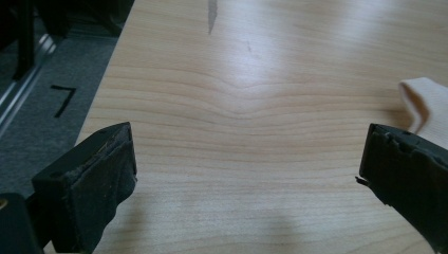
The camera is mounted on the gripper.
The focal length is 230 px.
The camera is 11.1 cm above the table.
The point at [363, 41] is 0.0 cm above the table.
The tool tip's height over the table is 2.0 cm.
